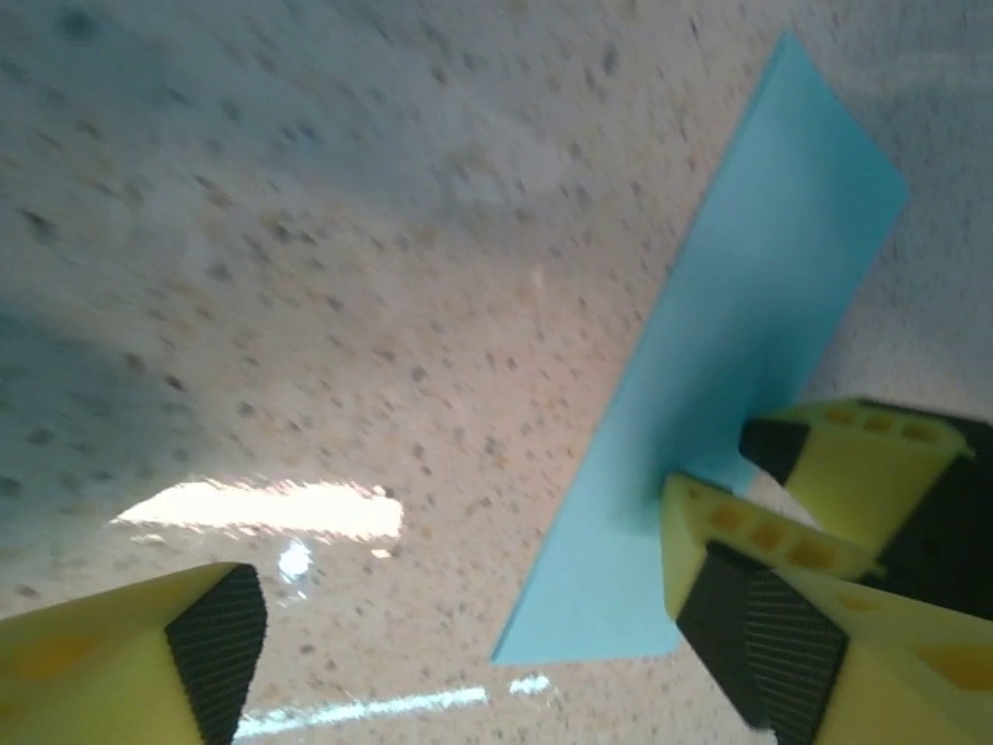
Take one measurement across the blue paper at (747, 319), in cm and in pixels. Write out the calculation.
Actual size ≈ 19.4 cm
Edge pixels: (587, 659), (846, 112)
Size in the image = √((846 − 587)² + (659 − 112)²) = 605 px
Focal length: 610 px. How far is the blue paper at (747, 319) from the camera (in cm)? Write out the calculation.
Depth = focal length × actual size ÷ size in the image = 610 × 19.4 ÷ 605 = 19.6 cm
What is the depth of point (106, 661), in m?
0.061
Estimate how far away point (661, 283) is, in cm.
16.1
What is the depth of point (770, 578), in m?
0.085
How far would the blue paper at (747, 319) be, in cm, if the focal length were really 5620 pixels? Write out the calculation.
Depth = focal length × actual size ÷ size in the image = 5620 × 19.4 ÷ 605 = 180.2 cm
